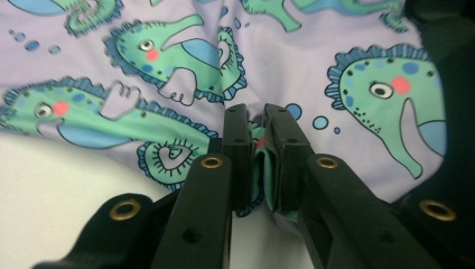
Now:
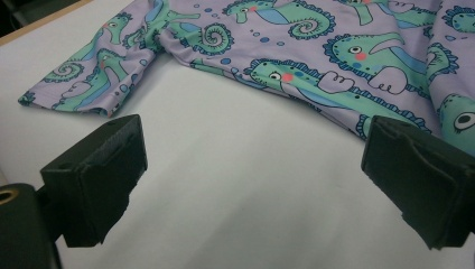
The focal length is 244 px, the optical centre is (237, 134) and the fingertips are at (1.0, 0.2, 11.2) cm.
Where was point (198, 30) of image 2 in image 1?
out of view
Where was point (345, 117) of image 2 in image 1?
[126, 155]
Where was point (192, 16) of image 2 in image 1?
out of view
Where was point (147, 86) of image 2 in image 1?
out of view
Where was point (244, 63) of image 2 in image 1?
out of view
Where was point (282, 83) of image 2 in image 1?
[43, 125]
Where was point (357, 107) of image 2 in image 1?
[144, 134]
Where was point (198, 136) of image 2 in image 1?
out of view
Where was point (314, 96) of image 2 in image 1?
[85, 136]
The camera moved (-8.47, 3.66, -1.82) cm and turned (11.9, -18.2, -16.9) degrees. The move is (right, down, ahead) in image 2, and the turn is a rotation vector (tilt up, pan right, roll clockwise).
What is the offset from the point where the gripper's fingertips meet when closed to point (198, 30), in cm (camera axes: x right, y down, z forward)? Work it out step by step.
Same point in image 1: out of view, so can't triangulate
Depth by eye ~ 22.0 cm
Right of the camera = (x - centre x) * depth / focal length = (198 - 237) * 22.0 / 244 = -3.5 cm
Down from the camera = (y - centre y) * depth / focal length = (30 - 134) * 22.0 / 244 = -9.4 cm
Offset = (right, down, depth) - fingertips = (-3.5, -9.4, 22.0) - (1.0, 0.2, 11.2) = (-4.5, -9.6, 10.8) cm
Between the fingers? no
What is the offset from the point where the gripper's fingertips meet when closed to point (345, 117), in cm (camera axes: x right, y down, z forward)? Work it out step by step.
Same point in image 1: (126, 155)
Lens distortion: small
With the camera's turn undone = (126, 155) rotated by (-11.9, 18.2, 16.9) degrees = (199, 182)
Disparity in x = 199 - 345 = -146 px
Pixels from centre = 199 - 237 = -38 px
Depth = (focal length * move right - pixels from centre * move ahead) / disparity = (244 * (-8.47) - (-38) * (-1.82)) / (-146) = (-2066.68 - 69.16) / (-146) = -2135.84 / (-146) = 14.6 cm
Right of the camera = (x - centre x) * depth / focal length = (345 - 237) * 14.6 / 244 = 6.5 cm
Down from the camera = (y - centre y) * depth / focal length = (117 - 134) * 14.6 / 244 = -1.0 cm
Offset = (right, down, depth) - fingertips = (6.5, -1.0, 14.6) - (1.0, 0.2, 11.2) = (5.5, -1.2, 3.4) cm
Between the fingers? no
